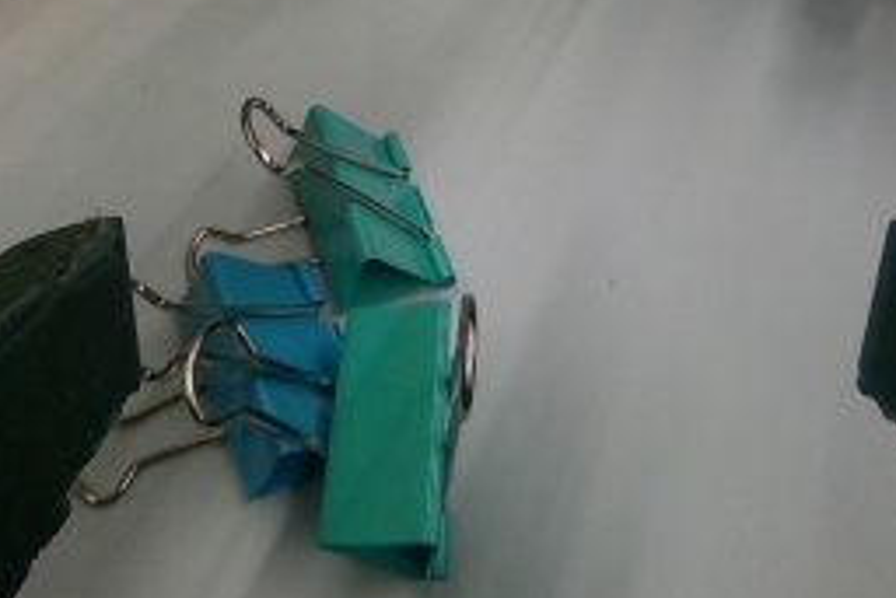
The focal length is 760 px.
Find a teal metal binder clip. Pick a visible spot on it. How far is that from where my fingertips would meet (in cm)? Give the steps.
Where the fingertips would meet: pixel (495, 246), depth ≈ 11.4 cm
Teal metal binder clip: pixel (344, 169), depth ≈ 16.1 cm
Ahead = object depth − fingertip depth = 16.1 − 11.4 = 4.7 cm
Right of the fingertips ≈ -2.8 cm
Down from the fingertips ≈ -1.3 cm
Total distance = √(ahead² + right² + down²) = √(4.7² + (-2.8)² + (-1.3)²) = 5.6 cm
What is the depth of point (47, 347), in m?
0.07
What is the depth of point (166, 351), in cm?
15.4
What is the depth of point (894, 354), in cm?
8.5
